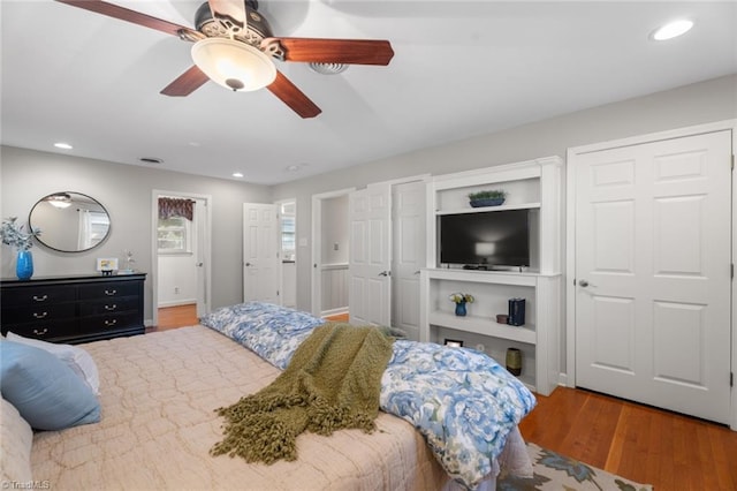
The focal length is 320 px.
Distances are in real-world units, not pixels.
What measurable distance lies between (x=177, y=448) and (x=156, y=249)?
460 centimetres

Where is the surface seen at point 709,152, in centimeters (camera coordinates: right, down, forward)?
(240, -65, 225)

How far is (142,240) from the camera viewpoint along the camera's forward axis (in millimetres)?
4684

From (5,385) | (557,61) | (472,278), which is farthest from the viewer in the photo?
(472,278)

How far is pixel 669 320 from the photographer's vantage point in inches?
94.2

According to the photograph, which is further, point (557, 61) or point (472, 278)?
point (472, 278)

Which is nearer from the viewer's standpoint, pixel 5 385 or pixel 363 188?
pixel 5 385

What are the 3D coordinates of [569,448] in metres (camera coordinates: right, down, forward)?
(1.25, 1.27, 2.00)

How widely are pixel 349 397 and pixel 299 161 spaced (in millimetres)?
3708

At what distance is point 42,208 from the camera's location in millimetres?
3959

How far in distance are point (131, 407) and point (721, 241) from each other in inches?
140

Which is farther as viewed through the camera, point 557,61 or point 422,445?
point 557,61

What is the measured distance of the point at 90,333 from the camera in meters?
3.84

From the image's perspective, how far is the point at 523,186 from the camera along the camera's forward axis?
10.0 ft

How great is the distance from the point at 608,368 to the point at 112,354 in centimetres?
359

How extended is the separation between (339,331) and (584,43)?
2155 millimetres

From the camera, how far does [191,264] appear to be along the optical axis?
6.86m

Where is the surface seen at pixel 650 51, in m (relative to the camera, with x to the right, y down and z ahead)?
(1.70, -1.17, 1.94)

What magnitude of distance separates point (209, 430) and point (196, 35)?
1.61 m

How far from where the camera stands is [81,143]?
3.63 m

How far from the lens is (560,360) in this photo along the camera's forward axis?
2.88m

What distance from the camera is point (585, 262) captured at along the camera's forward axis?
2754 mm

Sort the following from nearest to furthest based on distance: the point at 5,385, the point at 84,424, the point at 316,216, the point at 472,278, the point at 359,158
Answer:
the point at 5,385 → the point at 84,424 → the point at 472,278 → the point at 359,158 → the point at 316,216
